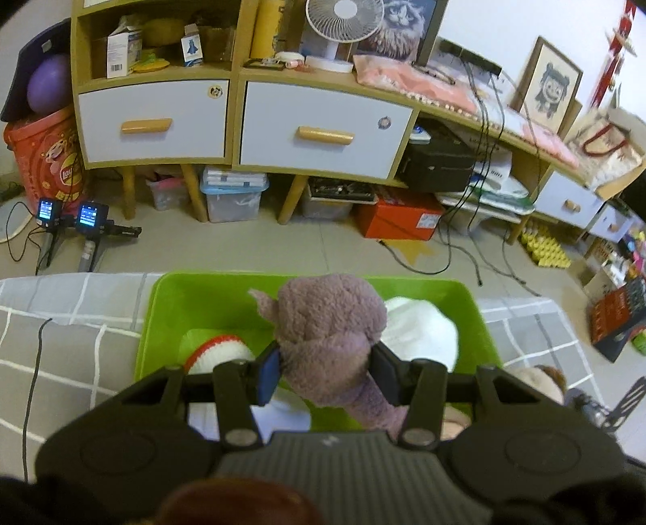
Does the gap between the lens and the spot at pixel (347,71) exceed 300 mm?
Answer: yep
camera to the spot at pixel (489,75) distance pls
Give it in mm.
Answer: Its depth is about 720 mm.
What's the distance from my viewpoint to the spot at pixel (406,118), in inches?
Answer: Roughly 23.7 in from the viewpoint.
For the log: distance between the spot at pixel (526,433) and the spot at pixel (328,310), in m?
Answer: Close to 0.100 m.
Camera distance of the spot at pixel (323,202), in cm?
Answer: About 80.8 cm from the camera.
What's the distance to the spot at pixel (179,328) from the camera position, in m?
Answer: The camera is 0.211 m from the spot at pixel (179,328).
